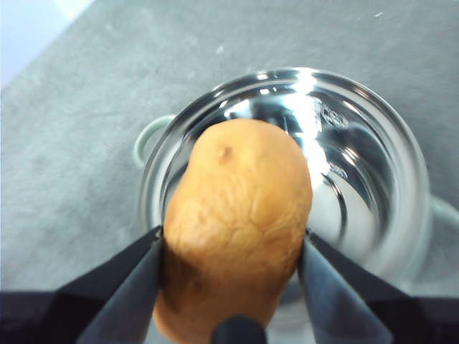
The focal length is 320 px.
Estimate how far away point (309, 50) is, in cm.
51.1
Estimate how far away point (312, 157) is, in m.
0.34
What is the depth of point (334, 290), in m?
0.10
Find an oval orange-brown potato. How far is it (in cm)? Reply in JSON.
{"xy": [239, 207], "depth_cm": 10.0}
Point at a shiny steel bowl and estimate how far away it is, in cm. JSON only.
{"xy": [370, 211], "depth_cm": 30.7}
